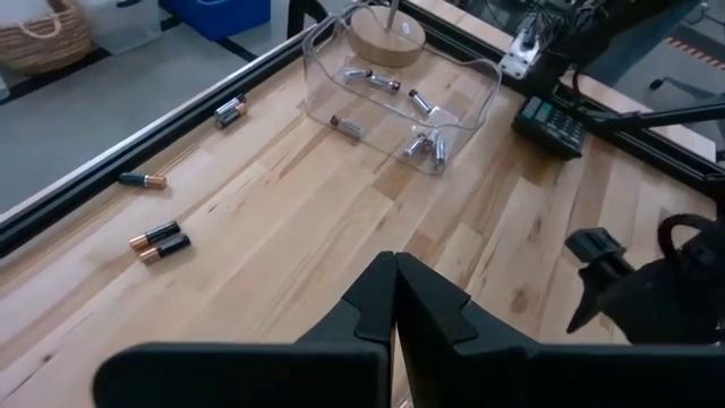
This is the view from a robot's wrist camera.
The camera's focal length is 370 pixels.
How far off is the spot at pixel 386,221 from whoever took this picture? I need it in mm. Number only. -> 472
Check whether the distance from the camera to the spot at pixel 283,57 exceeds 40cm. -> Yep.
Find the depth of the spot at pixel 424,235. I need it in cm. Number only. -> 47.1
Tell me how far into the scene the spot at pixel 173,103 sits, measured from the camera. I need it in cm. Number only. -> 161.3
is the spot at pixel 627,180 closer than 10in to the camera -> Nope.
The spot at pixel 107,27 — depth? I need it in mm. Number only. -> 1628
